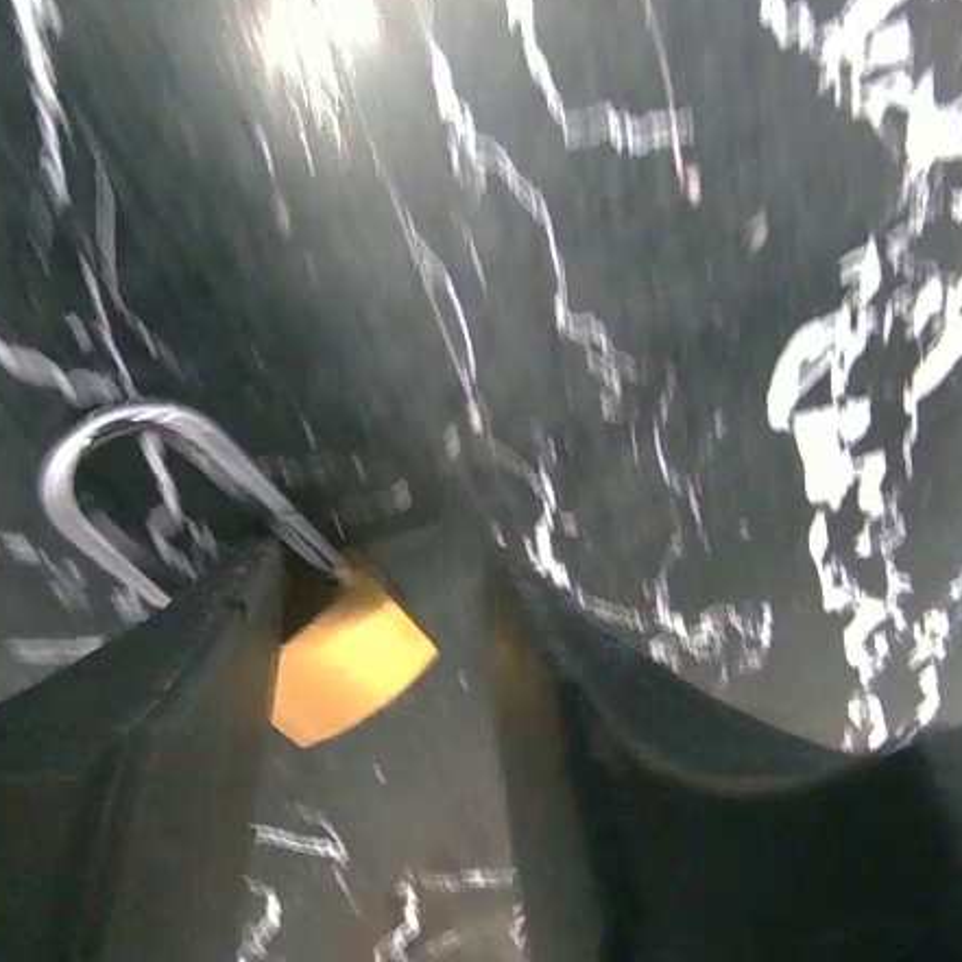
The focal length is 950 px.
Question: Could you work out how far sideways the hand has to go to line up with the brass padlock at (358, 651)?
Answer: left 3 millimetres

